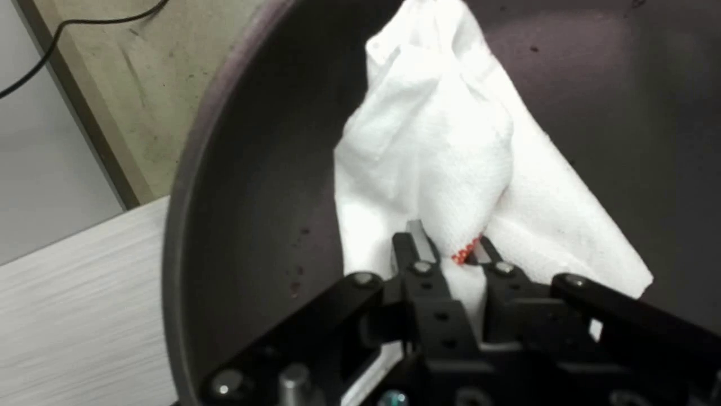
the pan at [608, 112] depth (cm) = 17
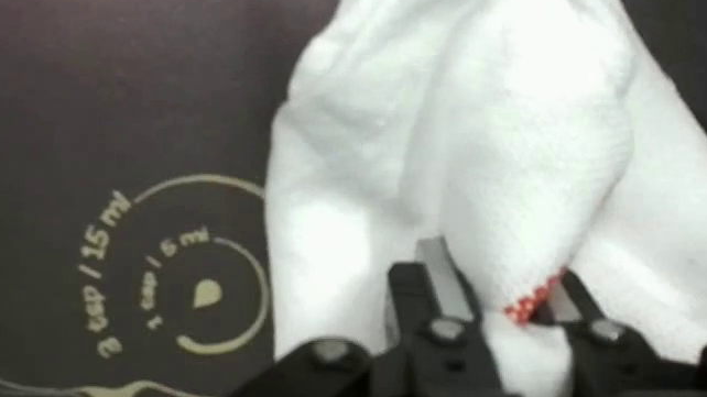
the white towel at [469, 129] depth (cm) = 14
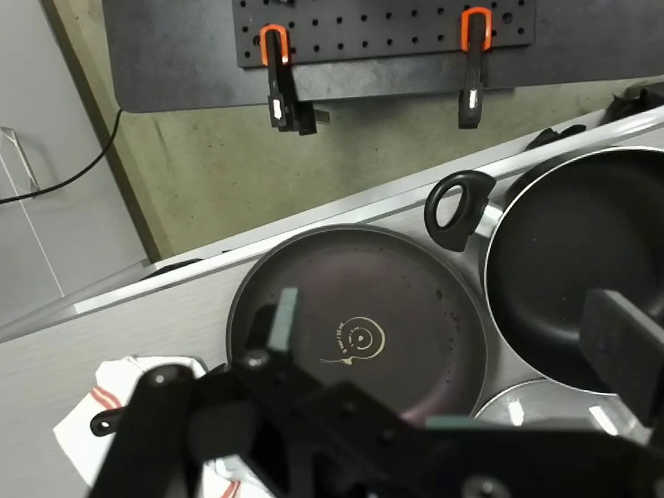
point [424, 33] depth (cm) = 51
